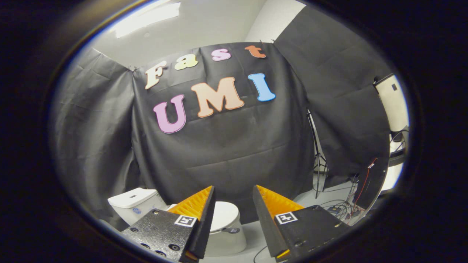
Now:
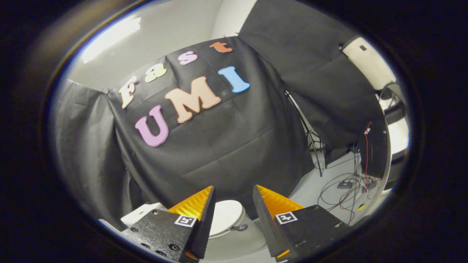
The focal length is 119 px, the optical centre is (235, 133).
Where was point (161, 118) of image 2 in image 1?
[182, 107]
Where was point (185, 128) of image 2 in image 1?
[202, 123]
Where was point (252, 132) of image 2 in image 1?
[266, 142]
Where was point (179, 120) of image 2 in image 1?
[200, 114]
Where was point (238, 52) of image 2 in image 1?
[271, 60]
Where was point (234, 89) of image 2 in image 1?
[259, 97]
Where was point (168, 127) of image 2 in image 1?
[186, 118]
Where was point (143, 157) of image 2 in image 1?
[152, 140]
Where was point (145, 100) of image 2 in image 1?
[170, 87]
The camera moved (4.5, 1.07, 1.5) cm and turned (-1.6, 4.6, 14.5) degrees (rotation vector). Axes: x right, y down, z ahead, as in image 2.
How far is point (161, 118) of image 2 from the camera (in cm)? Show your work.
Match in image 1: (182, 107)
Lens distortion: too large to triangulate
Depth by eye ≈ 81.0 cm
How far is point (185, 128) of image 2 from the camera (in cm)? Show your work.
Match in image 1: (202, 123)
Lens distortion: small
Corrected for the turn = (202, 123) rotated by (1.6, -4.6, -14.5) degrees = (190, 129)
Disparity in x = 190 − 185 = 5 px, too small to triangulate
Depth by eye ≈ 82.0 cm
